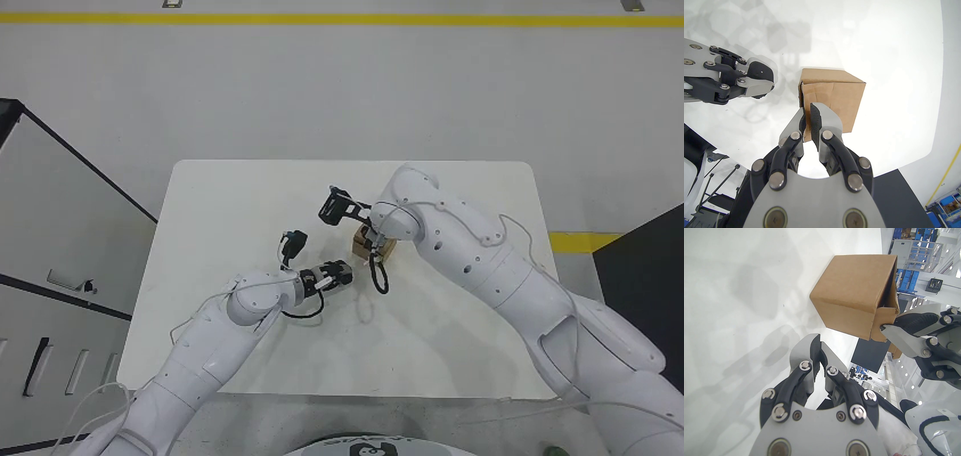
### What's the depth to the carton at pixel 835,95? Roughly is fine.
About 118 mm.

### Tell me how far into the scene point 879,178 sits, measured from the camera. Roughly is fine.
About 829 mm.

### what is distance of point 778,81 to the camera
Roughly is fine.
About 195 mm.

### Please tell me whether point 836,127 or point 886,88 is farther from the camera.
Point 886,88.

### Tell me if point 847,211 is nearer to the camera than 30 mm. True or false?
False.

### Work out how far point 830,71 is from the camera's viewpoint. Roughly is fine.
About 157 mm.

